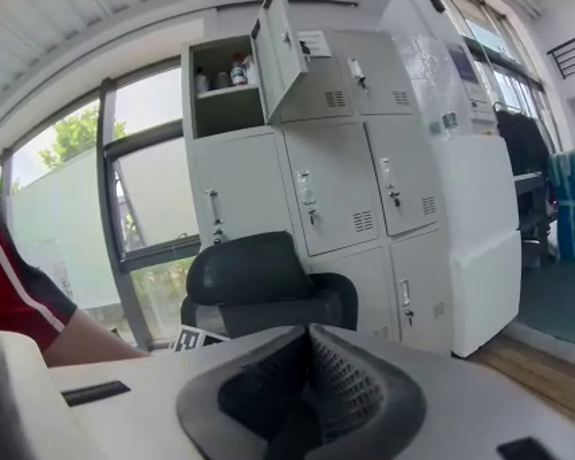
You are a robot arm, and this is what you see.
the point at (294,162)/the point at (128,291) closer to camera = point at (294,162)
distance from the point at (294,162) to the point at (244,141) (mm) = 177
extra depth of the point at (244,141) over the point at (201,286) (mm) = 85
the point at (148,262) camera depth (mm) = 1299
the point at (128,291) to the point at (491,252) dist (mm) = 2230
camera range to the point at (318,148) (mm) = 647
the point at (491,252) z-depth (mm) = 661
